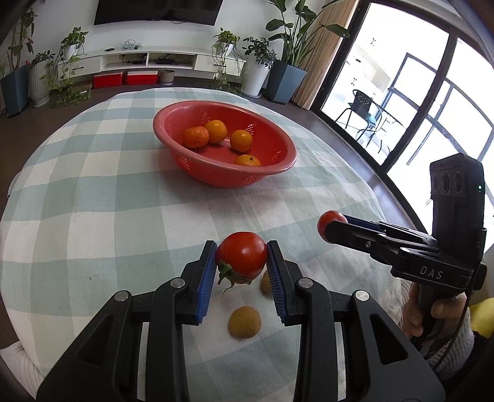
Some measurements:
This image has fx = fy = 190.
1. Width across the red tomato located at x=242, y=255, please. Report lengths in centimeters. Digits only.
3
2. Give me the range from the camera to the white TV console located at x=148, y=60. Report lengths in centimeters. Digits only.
135
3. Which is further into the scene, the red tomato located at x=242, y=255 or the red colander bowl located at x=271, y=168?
red colander bowl
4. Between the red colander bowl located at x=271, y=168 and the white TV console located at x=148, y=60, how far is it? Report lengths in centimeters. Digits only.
199
